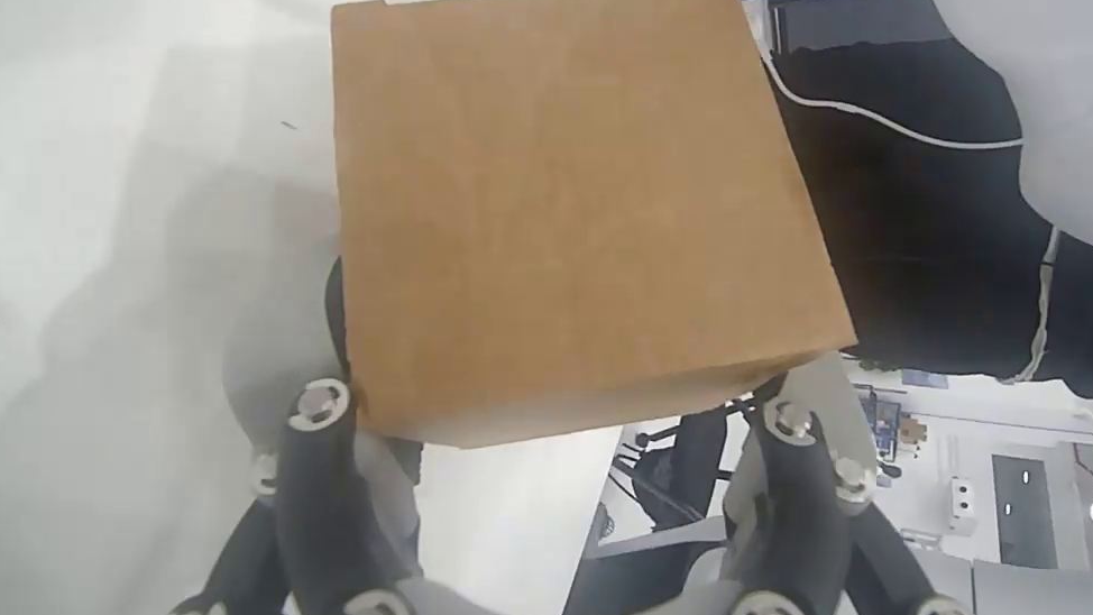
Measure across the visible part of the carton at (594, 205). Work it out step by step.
Actual size: about 7.9 cm
Endpoints: (340, 233), (803, 182)
Size in the image = sqrt((803 - 340)^2 + (233 - 182)^2) = 466 px
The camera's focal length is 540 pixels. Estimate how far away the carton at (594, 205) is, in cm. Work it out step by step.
Distance from the camera = focal length * actual size / size in the image = 540 * 7.9 / 466 = 9.2 cm
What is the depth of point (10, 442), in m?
0.094
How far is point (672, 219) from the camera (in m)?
0.089
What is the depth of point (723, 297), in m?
0.085
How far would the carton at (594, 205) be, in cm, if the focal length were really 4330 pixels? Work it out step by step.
Distance from the camera = focal length * actual size / size in the image = 4330 * 7.9 / 466 = 73.4 cm
